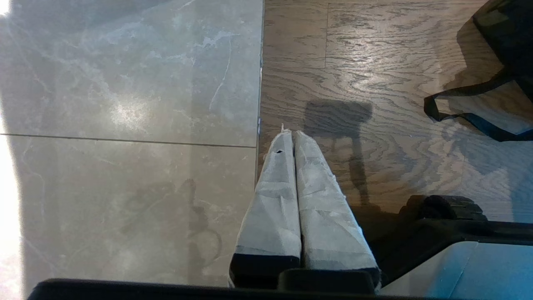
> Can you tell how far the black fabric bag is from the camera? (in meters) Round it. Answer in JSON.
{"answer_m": 0.44}
